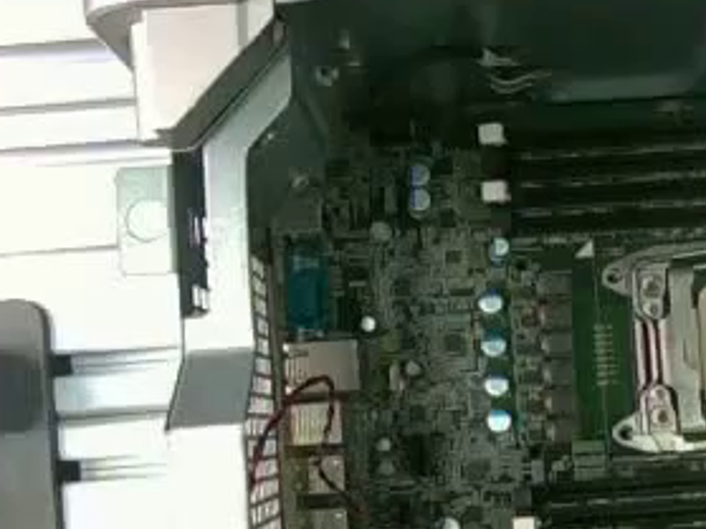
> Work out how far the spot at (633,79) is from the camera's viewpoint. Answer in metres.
The camera is 0.355 m from the spot at (633,79).
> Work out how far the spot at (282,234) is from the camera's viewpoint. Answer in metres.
The camera is 0.346 m from the spot at (282,234).
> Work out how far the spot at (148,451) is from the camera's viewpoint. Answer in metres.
The camera is 0.380 m from the spot at (148,451).
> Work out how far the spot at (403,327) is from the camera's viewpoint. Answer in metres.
The camera is 0.359 m from the spot at (403,327).
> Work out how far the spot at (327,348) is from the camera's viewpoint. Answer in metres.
The camera is 0.331 m from the spot at (327,348).
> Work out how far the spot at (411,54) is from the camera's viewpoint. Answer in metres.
The camera is 0.310 m from the spot at (411,54).
